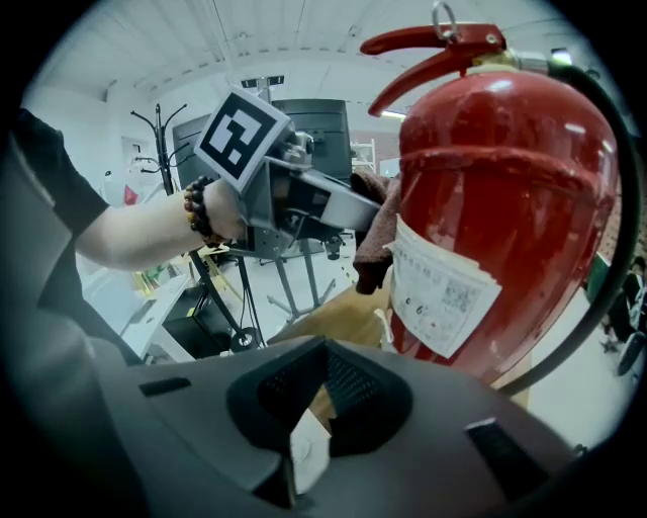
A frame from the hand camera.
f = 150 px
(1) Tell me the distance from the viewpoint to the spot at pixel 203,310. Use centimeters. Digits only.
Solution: 90.7
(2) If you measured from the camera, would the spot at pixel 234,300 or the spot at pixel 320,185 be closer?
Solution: spot at pixel 320,185
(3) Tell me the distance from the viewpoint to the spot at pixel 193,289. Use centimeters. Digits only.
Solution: 106.1
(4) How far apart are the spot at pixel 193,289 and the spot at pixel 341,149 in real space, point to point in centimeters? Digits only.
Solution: 161.3
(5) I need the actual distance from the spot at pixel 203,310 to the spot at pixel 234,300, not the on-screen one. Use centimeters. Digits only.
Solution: 74.5
